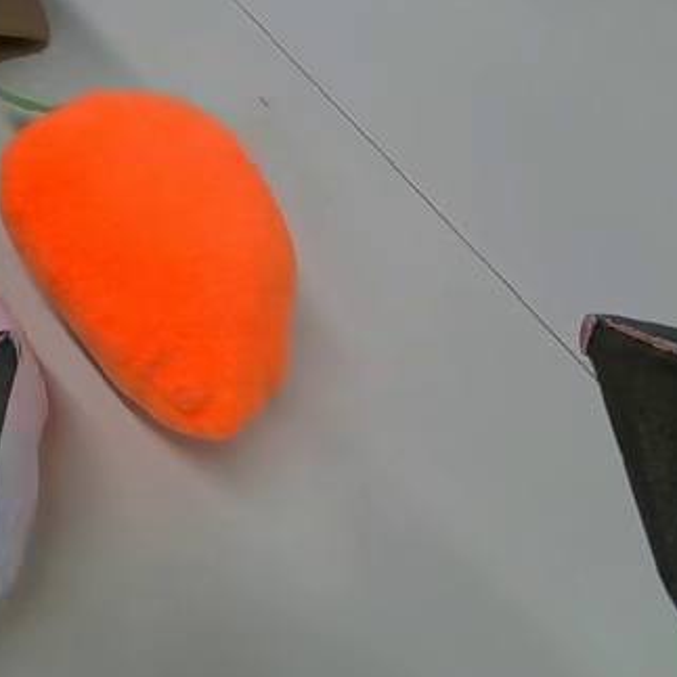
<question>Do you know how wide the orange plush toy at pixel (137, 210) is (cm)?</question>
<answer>5.9 centimetres</answer>
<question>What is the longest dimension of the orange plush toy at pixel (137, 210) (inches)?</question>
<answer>3.5 inches</answer>
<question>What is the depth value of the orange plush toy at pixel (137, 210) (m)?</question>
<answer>0.195 metres</answer>
